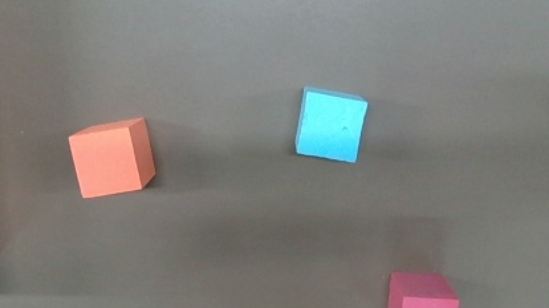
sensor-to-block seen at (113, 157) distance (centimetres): 48.7
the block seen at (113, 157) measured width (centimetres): 7.7
